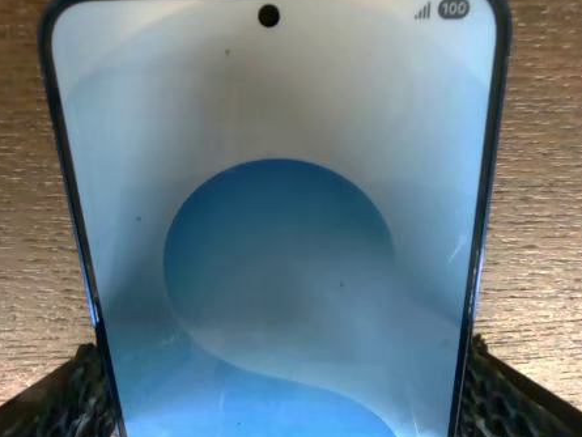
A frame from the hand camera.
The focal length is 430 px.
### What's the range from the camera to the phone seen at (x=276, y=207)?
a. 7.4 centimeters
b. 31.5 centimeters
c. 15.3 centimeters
a. 7.4 centimeters

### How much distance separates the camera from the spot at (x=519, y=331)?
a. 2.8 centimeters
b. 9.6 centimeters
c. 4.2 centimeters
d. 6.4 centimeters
b. 9.6 centimeters

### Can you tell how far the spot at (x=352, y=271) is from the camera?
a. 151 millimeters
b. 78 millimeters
b. 78 millimeters

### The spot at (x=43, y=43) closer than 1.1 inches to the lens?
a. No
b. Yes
a. No

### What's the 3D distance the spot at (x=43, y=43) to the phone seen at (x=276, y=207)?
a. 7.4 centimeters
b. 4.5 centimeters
b. 4.5 centimeters

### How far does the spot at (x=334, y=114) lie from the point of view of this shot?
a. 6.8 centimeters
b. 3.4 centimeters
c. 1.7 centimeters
a. 6.8 centimeters

